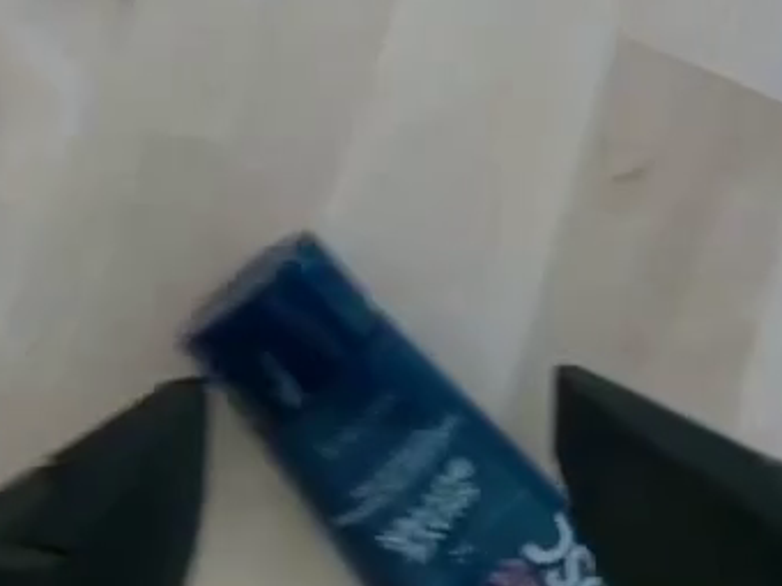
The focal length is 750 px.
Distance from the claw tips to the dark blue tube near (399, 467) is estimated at 1.1 centimeters.
